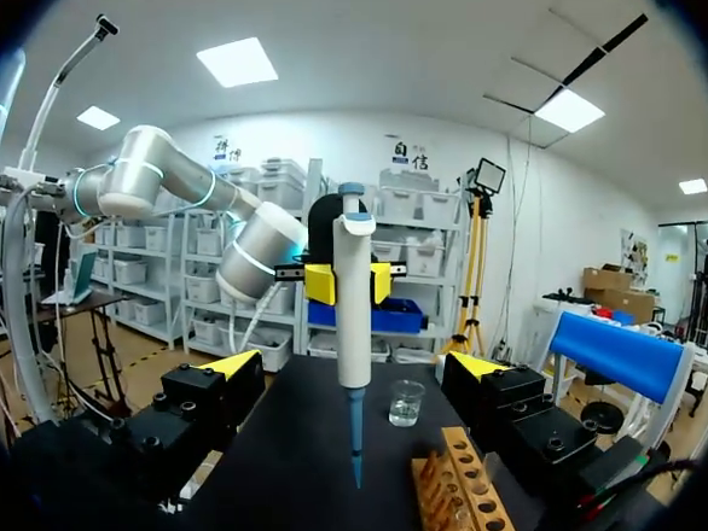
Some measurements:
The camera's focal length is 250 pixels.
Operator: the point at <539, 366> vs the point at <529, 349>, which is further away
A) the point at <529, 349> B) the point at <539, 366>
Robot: A) the point at <529, 349>
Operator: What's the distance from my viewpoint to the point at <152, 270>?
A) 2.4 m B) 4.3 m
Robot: A) 2.4 m
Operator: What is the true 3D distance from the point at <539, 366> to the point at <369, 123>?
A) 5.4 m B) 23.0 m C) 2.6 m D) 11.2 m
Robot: C) 2.6 m
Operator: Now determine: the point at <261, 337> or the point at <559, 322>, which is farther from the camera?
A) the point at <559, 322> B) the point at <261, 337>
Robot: B) the point at <261, 337>
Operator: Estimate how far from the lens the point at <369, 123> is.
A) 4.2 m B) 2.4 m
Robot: B) 2.4 m
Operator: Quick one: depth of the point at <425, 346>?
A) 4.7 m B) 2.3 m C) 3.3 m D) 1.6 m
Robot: B) 2.3 m
